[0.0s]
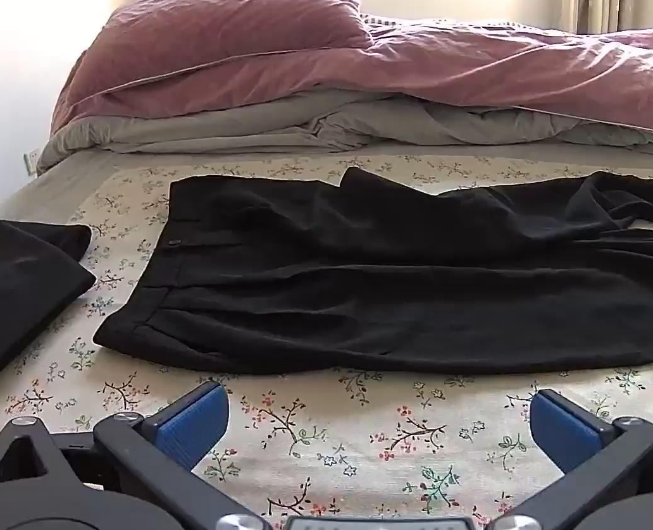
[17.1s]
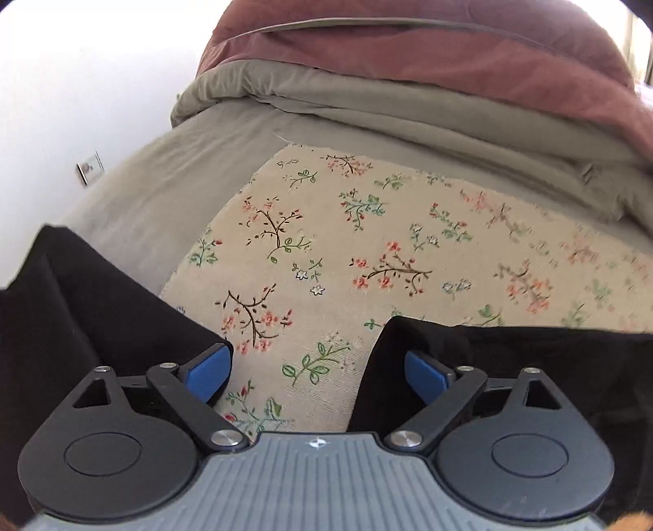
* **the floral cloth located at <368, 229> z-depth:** 252 millimetres
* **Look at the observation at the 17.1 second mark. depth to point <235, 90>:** 439 millimetres
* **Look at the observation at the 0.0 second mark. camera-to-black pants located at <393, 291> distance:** 485 millimetres
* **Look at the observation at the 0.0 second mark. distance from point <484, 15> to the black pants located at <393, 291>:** 2398 millimetres
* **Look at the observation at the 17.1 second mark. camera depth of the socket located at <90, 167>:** 760 millimetres
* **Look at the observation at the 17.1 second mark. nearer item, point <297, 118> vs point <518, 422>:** point <518, 422>
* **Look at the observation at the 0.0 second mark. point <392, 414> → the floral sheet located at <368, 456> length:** 44 millimetres
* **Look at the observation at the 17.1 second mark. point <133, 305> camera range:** 182 millimetres
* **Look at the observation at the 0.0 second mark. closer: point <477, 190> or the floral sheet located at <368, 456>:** the floral sheet located at <368, 456>
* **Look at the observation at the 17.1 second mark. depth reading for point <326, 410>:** 171 millimetres
